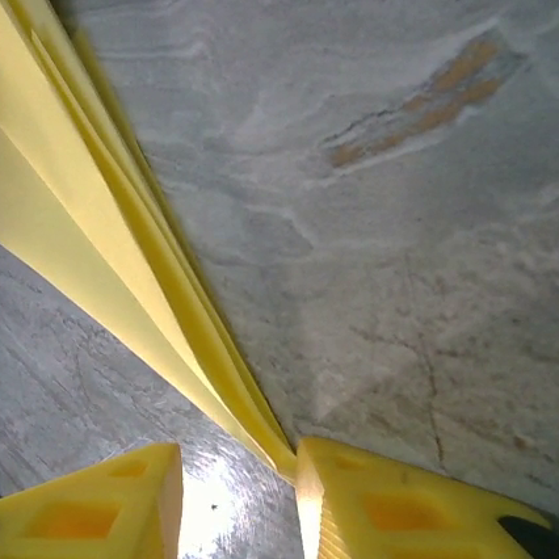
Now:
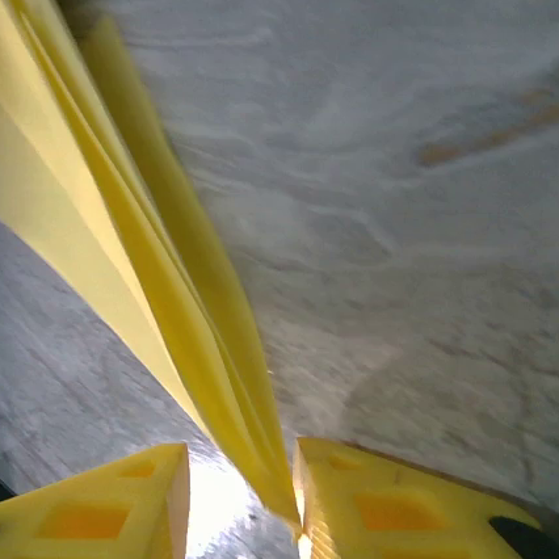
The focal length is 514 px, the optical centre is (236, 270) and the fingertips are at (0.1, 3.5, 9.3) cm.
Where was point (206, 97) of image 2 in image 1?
[154, 105]
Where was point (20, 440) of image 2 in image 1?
[4, 442]
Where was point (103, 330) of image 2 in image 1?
[74, 327]
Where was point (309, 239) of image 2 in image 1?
[246, 235]
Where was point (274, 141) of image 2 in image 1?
[213, 145]
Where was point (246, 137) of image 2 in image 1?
[189, 141]
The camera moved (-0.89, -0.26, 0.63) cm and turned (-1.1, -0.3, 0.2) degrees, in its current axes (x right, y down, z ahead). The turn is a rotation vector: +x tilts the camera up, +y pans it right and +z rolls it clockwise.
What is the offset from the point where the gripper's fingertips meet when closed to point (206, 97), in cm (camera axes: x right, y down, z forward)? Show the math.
Same point in image 1: (154, 105)
Lens distortion: small
Without the rotation = (154, 105) rotated by (1.1, 0.3, -0.2) degrees = (156, 94)
Shift in x = 156 - 206 = -50 px
Pixels from centre = 156 - 236 = -80 px
Depth = (focal length * move right - pixels from centre * move ahead) / shift = (514 * (-0.89) - (-80) * 0.63) / (-50) = (-457.46 - (-50.4)) / (-50) = -407.06 / (-50) = 8.1 cm
Right of the camera = (x - centre x) * depth / focal length = (206 - 236) * 8.1 / 514 = -0.5 cm
Down from the camera = (y - centre y) * depth / focal length = (97 - 270) * 8.1 / 514 = -2.7 cm
Offset = (right, down, depth) - fingertips = (-0.5, -2.7, 8.1) - (0.1, 3.5, 9.3) = (-0.6, -6.2, -1.2) cm
Is that point where the fingertips would close? no
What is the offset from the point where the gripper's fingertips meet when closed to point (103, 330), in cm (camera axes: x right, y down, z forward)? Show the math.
Same point in image 1: (74, 327)
Lens distortion: small
Without the rotation = (74, 327) rotated by (1.1, 0.3, -0.2) degrees = (77, 318)
Shift in x = 77 - 103 = -26 px
Pixels from centre = 77 - 236 = -159 px
Depth = (focal length * move right - pixels from centre * move ahead) / shift = (514 * (-0.89) - (-159) * 0.63) / (-26) = (-457.46 - (-100.17)) / (-26) = -357.29 / (-26) = 13.7 cm
Right of the camera = (x - centre x) * depth / focal length = (103 - 236) * 13.7 / 514 = -3.5 cm
Down from the camera = (y - centre y) * depth / focal length = (330 - 270) * 13.7 / 514 = 1.6 cm
Offset = (right, down, depth) - fingertips = (-3.5, 1.6, 13.7) - (0.1, 3.5, 9.3) = (-3.6, -1.9, 4.4) cm
Is that point where the fingertips would close? no
